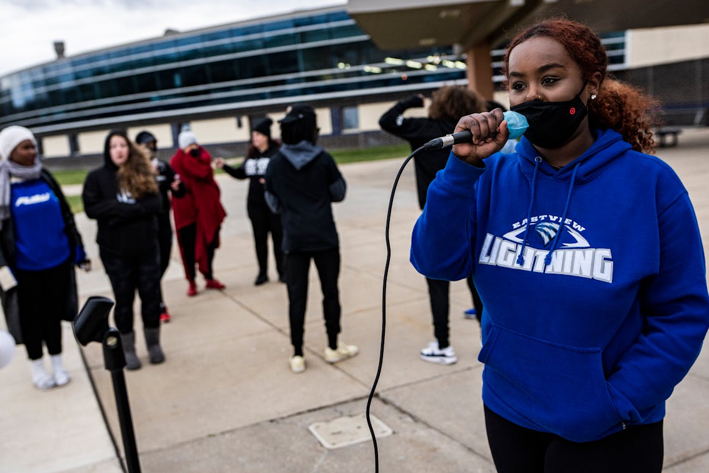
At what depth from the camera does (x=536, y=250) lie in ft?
5.40

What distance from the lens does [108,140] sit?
5.07 meters

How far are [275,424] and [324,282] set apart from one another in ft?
4.13

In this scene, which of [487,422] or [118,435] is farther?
[118,435]

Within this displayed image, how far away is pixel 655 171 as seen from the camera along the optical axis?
159cm

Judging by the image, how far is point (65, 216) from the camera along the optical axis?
16.2ft

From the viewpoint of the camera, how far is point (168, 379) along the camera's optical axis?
194 inches

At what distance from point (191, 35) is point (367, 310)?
44027 millimetres

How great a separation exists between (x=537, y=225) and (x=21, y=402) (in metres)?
4.46

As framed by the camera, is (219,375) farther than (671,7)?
No

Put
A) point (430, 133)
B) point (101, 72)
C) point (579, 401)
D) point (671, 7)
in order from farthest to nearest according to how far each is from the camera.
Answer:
1. point (101, 72)
2. point (671, 7)
3. point (430, 133)
4. point (579, 401)

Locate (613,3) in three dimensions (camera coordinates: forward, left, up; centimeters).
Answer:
(1729, -671, 604)

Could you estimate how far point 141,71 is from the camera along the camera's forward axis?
1926 inches

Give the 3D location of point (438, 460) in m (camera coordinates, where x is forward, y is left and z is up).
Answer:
(3.46, -0.44, -1.17)

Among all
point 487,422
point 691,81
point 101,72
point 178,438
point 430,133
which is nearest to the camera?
point 487,422

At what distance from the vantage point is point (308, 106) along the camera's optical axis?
4.91 meters

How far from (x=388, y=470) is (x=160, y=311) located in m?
2.78

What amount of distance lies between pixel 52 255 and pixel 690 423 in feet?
14.1

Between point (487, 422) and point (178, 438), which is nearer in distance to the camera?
point (487, 422)

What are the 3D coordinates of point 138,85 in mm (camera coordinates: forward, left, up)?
(49367, 16380, 11438)

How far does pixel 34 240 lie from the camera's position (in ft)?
15.4

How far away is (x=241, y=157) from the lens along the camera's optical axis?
41.6 m

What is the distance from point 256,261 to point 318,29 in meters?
36.7
